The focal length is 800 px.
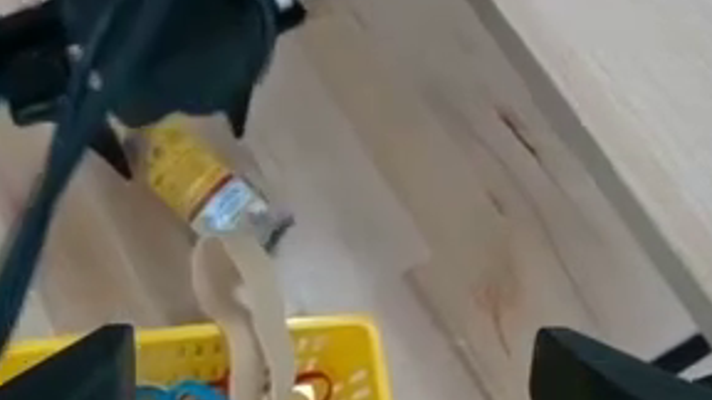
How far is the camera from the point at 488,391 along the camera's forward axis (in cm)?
37.7

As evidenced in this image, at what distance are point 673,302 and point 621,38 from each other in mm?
185

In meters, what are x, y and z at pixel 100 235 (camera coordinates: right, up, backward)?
(-0.120, -0.017, -0.364)

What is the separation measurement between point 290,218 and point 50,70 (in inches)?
5.56

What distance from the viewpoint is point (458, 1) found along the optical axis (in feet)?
1.545

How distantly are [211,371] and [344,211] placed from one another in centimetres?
11.6

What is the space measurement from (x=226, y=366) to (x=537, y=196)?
19.5cm

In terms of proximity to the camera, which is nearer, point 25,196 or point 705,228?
point 705,228

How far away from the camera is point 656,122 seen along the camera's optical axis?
273 mm

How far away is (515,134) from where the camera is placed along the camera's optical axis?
0.442 meters

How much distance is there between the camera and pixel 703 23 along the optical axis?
11.66 inches

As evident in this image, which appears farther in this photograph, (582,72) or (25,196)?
(25,196)

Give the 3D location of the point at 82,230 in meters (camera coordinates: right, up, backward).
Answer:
(-0.128, -0.014, -0.363)

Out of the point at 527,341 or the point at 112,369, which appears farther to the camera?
the point at 527,341

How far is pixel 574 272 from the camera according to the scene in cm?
41.4

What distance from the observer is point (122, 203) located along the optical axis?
0.373m

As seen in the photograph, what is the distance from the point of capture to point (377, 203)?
405 mm

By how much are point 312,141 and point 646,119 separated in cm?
18.1

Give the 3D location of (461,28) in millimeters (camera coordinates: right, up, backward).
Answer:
(57, 96, -464)

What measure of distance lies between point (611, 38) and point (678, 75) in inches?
0.99

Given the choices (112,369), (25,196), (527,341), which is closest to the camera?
(112,369)

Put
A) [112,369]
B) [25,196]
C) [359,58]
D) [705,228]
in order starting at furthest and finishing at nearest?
[359,58] > [25,196] > [705,228] > [112,369]

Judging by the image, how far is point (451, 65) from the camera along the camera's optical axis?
451 mm
